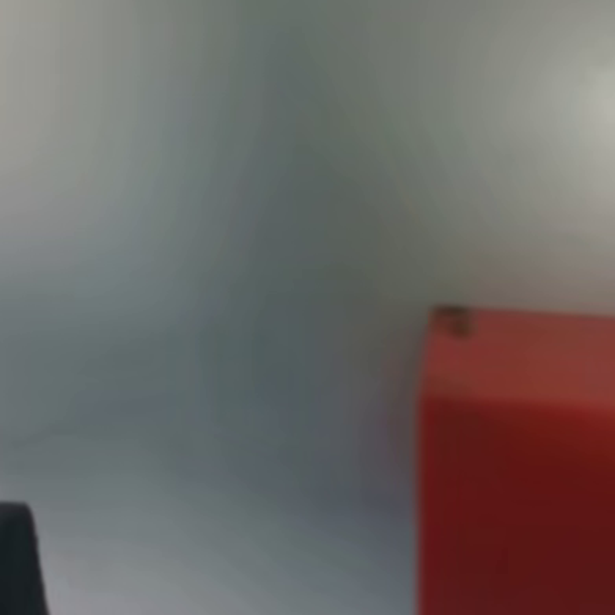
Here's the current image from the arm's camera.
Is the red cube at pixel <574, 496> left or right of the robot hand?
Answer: right
